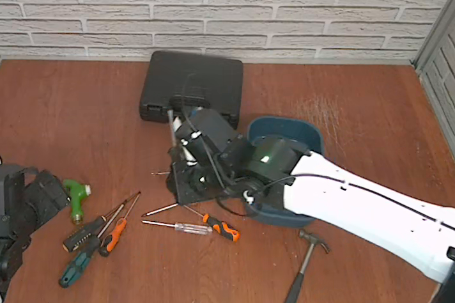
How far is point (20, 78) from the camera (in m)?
1.199
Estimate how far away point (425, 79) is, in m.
1.272
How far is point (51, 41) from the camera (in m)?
1.227
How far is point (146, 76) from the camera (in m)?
1.136
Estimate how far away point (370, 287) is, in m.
0.867
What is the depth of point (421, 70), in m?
1.257
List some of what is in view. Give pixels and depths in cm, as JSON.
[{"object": "clear handle screwdriver", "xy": [203, 231], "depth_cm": 92.3}, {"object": "black plastic tool case", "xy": [168, 75], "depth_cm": 116.4}]
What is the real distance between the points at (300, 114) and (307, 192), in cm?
62.7
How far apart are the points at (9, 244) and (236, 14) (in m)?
0.795
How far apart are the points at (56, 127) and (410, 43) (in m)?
0.942
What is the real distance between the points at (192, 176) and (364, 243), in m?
0.451
